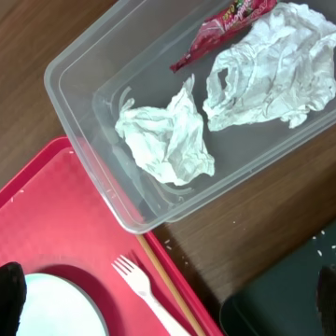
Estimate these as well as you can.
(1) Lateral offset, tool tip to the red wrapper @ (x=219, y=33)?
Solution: 5.0 cm to the right
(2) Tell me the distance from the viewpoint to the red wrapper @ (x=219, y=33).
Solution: approx. 31.6 cm
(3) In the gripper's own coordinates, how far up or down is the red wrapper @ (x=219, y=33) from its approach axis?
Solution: 6.7 cm up
